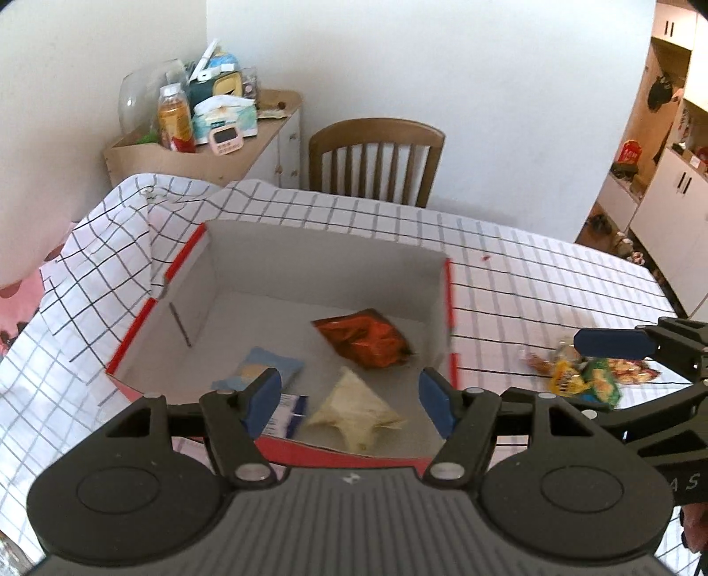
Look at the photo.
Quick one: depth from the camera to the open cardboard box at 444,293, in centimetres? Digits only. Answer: 31.8
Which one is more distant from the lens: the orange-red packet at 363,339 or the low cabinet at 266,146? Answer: low cabinet
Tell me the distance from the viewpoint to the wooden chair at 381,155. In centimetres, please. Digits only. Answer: 95.7
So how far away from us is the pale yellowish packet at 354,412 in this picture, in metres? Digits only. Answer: 0.281
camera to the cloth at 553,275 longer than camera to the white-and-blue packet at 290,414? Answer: Yes.
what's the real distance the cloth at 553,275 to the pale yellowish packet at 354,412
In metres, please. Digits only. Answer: 0.437
